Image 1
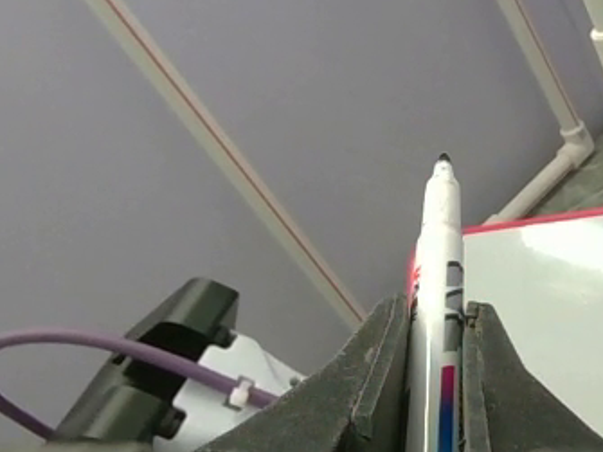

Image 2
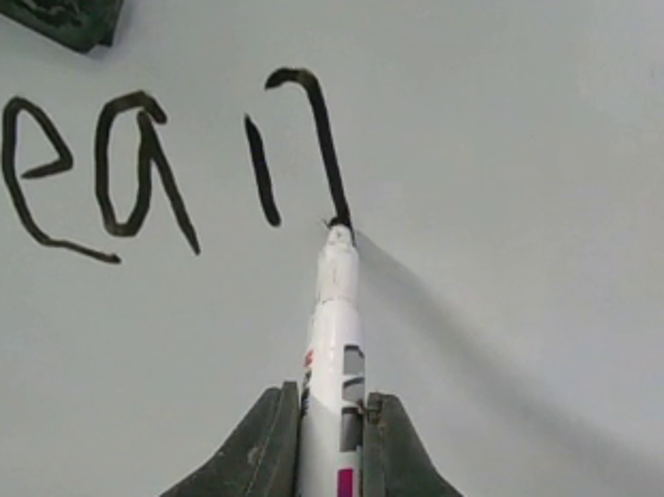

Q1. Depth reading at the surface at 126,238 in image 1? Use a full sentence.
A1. Measured from the camera, the surface at 126,238 in image 1 is 82.3 centimetres away.

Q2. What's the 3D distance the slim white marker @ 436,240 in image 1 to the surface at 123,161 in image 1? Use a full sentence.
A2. The direct distance between the slim white marker @ 436,240 in image 1 and the surface at 123,161 in image 1 works out to 68.0 centimetres.

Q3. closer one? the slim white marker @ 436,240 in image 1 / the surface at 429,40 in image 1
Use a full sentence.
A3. Depth-wise, of the slim white marker @ 436,240 in image 1 and the surface at 429,40 in image 1, the nearer is the slim white marker @ 436,240 in image 1.

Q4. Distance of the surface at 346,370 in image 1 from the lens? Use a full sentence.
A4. The camera is separated from the surface at 346,370 in image 1 by 10.7 centimetres.

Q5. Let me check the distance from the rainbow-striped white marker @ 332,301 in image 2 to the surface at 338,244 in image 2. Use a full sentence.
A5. In the real scene, the rainbow-striped white marker @ 332,301 in image 2 and the surface at 338,244 in image 2 are separated by 2.1 centimetres, point to point.

